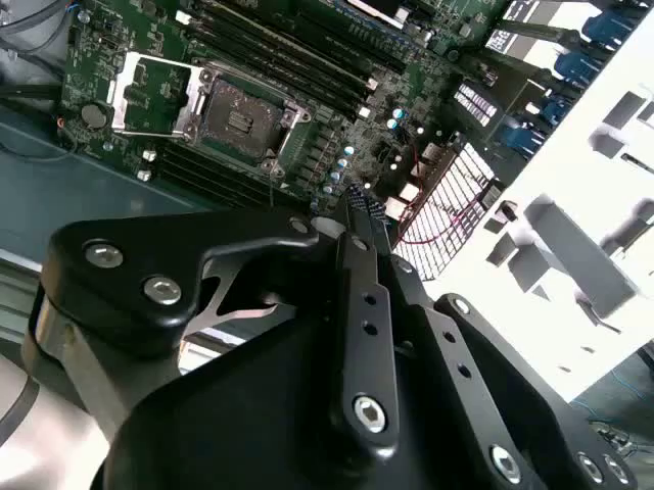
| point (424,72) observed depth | 315 millimeters |
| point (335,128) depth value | 340 millimeters |
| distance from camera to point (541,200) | 383 millimeters |
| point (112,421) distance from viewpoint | 64 millimeters |
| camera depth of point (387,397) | 67 millimeters |
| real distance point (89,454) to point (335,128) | 401 millimeters |
